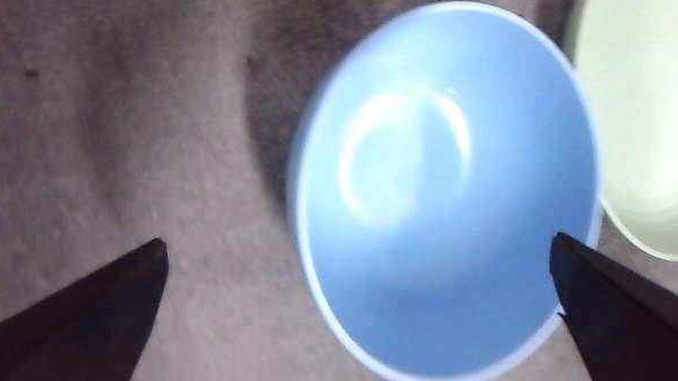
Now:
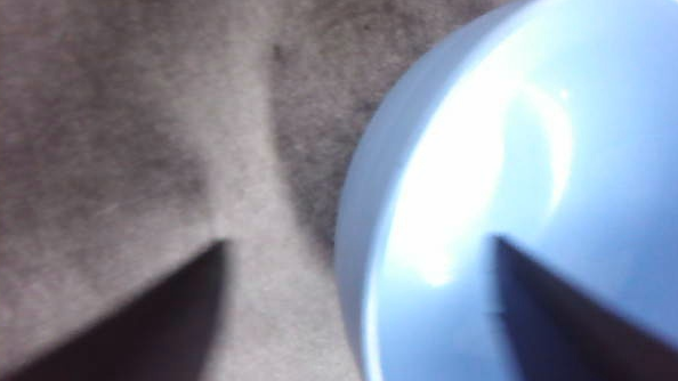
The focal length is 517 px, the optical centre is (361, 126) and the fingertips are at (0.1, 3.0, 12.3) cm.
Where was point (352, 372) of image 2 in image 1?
[309, 315]
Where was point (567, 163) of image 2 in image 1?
[471, 151]
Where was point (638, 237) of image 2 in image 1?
[523, 203]
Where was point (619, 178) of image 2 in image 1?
[507, 159]
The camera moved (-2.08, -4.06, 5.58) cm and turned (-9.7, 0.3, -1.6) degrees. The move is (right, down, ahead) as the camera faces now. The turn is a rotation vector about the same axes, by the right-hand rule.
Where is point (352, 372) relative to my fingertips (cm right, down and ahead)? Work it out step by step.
Same point in image 1: (309, 315)
Lens distortion: small
With the camera's turn undone = (309, 315) rotated by (9.7, -0.3, 1.6) degrees = (305, 219)
Disparity in y = 219 − 372 = -153 px
Pixels from centre = 219 − 126 = 93 px
Depth = (focal length × move down − pixels from centre × move ahead) / disparity = (517 × (-4.06) − 93 × 5.58) / (-153) = (-2099.02 − 518.94) / (-153) = -2617.96 / (-153) = 17.1 cm
Right of the camera = (x − centre x) × depth / focal length = (352 − 361) × 17.1 / 517 = -0.3 cm
Down from the camera = (y − centre y) × depth / focal length = (372 − 126) × 17.1 / 517 = 8.1 cm
From the fingertips = (right, down, depth) − fingertips = (-0.3, 8.1, 17.1) − (0.1, 3.0, 12.3) = (-0.4, 5.1, 4.8) cm
Between the fingers? no
